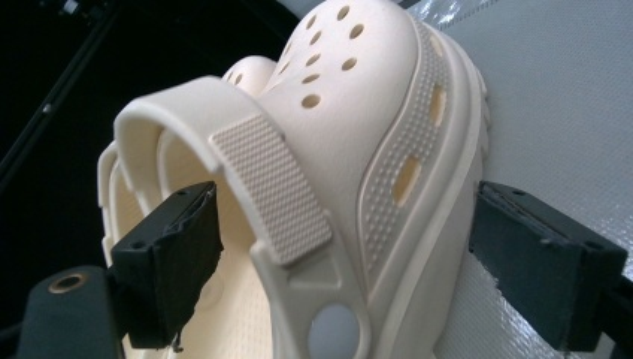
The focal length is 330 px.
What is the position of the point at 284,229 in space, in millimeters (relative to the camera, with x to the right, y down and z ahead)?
(-8, 12, 78)

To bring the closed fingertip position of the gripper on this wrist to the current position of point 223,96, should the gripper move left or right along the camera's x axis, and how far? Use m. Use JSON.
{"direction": "left", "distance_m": 0.035}

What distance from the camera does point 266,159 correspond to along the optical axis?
82 millimetres

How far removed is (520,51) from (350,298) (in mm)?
144

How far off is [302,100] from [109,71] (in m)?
1.429

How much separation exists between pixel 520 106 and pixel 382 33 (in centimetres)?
6.9

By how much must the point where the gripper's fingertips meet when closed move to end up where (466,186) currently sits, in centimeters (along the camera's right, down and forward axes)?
(4.7, -0.4, 0.7)

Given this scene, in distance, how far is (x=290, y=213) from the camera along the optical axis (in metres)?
0.080

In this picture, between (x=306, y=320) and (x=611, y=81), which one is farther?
(x=611, y=81)

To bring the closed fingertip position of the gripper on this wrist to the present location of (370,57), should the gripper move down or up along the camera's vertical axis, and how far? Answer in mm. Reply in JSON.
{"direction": "up", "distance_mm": 53}

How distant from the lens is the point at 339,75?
123 millimetres

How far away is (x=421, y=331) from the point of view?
0.104 meters

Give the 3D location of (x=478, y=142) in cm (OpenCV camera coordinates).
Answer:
(6.5, -1.4, 12.9)

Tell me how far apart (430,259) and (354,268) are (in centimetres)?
3.0

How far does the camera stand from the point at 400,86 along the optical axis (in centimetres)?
11.7

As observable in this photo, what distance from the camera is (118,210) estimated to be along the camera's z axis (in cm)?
20.2

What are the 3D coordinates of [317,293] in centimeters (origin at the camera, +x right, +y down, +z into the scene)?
(0.0, 2.9, 8.2)

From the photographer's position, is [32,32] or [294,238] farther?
[32,32]

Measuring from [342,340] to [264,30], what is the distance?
1566 millimetres

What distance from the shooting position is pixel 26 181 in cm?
101.2

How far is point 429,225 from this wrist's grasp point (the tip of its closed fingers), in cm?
3.1

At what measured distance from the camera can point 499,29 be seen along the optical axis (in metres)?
0.167

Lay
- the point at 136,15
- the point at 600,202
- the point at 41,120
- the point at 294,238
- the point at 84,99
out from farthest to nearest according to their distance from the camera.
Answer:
the point at 136,15, the point at 84,99, the point at 41,120, the point at 600,202, the point at 294,238

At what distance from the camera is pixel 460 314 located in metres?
0.120

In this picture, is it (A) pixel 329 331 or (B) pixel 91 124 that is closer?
(A) pixel 329 331

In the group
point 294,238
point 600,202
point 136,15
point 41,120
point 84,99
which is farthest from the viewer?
point 136,15

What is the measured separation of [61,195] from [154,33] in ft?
2.377
